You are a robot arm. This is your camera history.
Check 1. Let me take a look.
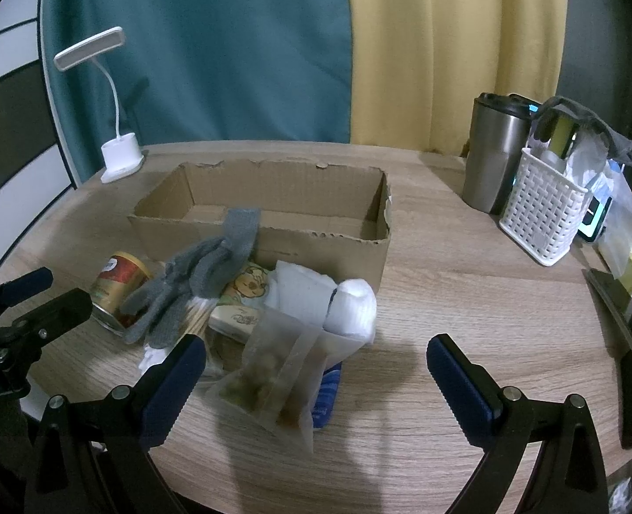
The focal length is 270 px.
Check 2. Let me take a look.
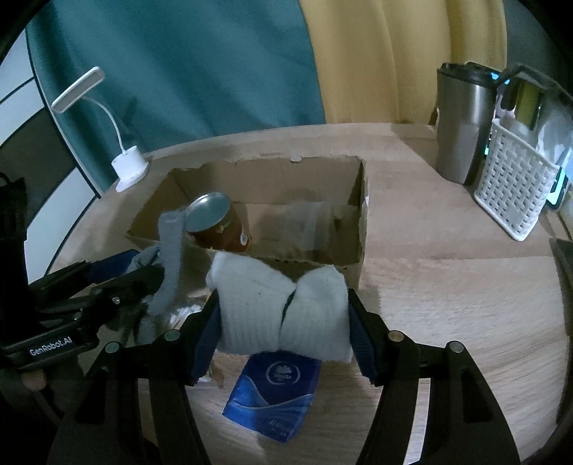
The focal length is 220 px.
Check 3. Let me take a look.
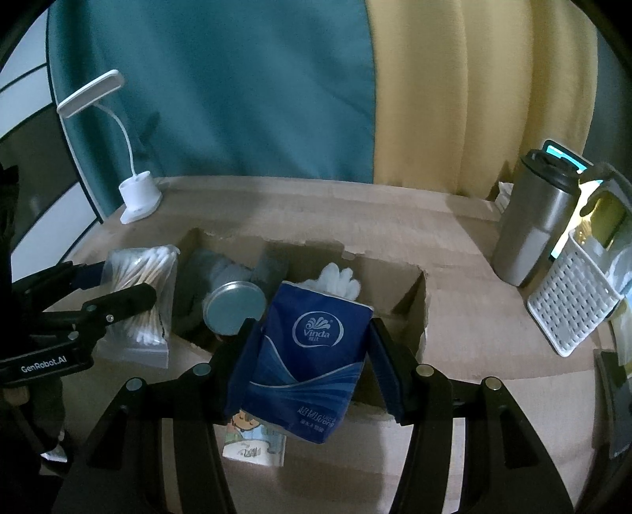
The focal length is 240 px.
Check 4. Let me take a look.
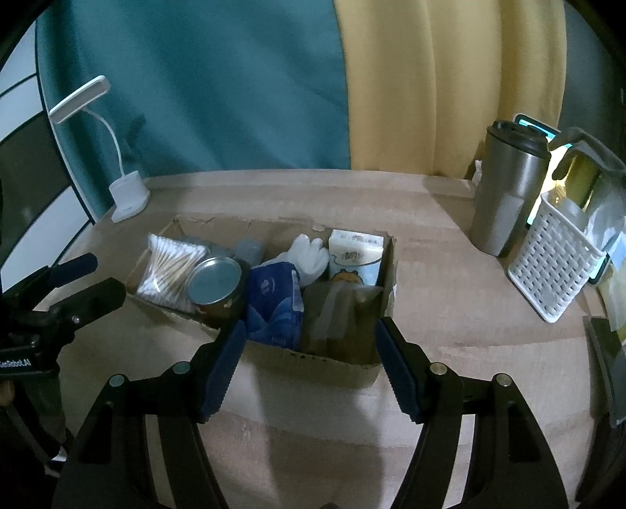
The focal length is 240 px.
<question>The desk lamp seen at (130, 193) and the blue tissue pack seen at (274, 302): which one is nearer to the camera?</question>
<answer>the blue tissue pack</answer>
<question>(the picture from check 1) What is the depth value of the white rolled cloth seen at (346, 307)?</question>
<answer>19.3 cm</answer>
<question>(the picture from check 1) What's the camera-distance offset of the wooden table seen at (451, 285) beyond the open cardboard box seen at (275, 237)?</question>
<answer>3.8 cm</answer>
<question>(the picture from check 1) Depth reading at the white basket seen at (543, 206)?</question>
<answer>22.4 cm</answer>
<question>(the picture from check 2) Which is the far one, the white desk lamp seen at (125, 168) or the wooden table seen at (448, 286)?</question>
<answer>the white desk lamp</answer>
